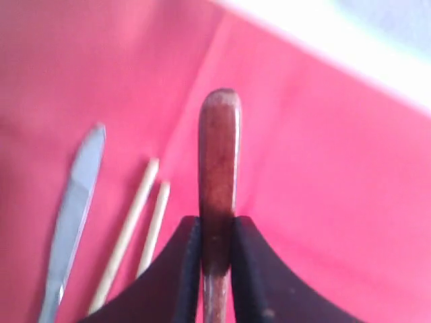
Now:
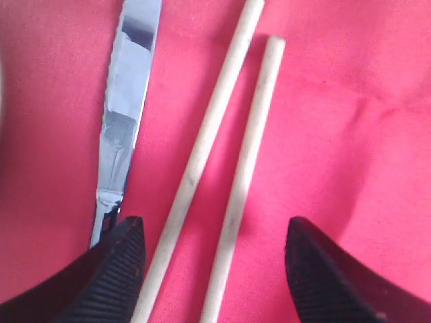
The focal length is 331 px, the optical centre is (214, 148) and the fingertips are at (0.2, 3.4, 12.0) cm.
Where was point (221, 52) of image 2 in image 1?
[132, 191]
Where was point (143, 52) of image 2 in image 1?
[86, 191]
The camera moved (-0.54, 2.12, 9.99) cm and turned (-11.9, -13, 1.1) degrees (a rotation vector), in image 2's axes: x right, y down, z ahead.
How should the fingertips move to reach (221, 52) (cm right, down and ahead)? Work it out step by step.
In image 1: (132, 191)
Lens distortion: small
Without the rotation = (132, 191) rotated by (11.9, 13, -1.1) degrees = (209, 122)
Shift in y = 122 − 52 = 70 px
Pixels from centre = 122 − 148 = -26 px
Depth = (focal length × move down − pixels from centre × move ahead) ÷ shift = (331 × 2.12 − (-26) × 9.99) ÷ 70 = (701.72 − (-259.74)) ÷ 70 = 961.46 ÷ 70 = 13.7 cm
Right of the camera = (x − centre x) × depth ÷ focal length = (221 − 214) × 13.7 ÷ 331 = 0.3 cm
Down from the camera = (y − centre y) × depth ÷ focal length = (52 − 148) × 13.7 ÷ 331 = -4.0 cm
Offset = (right, down, depth) − fingertips = (0.3, -4.0, 13.7) − (0.2, 3.4, 12.0) = (0.1, -7.4, 1.7) cm
If I closed now, would that point be between the fingertips? no
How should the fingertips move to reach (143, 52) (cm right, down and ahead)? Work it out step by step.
In image 1: (86, 191)
Lens distortion: small
Without the rotation = (86, 191) rotated by (11.9, 13, -1.1) degrees = (167, 123)
Shift in y = 123 − 52 = 71 px
Pixels from centre = 123 − 148 = -25 px
Depth = (focal length × move down − pixels from centre × move ahead) ÷ shift = (331 × 2.12 − (-25) × 9.99) ÷ 71 = (701.72 − (-249.75)) ÷ 71 = 951.47 ÷ 71 = 13.4 cm
Right of the camera = (x − centre x) × depth ÷ focal length = (143 − 214) × 13.4 ÷ 331 = -2.9 cm
Down from the camera = (y − centre y) × depth ÷ focal length = (52 − 148) × 13.4 ÷ 331 = -3.9 cm
Offset = (right, down, depth) − fingertips = (-2.9, -3.9, 13.4) − (0.2, 3.4, 12.0) = (-3.1, -7.3, 1.4) cm
If I closed now, would that point be between the fingertips? no
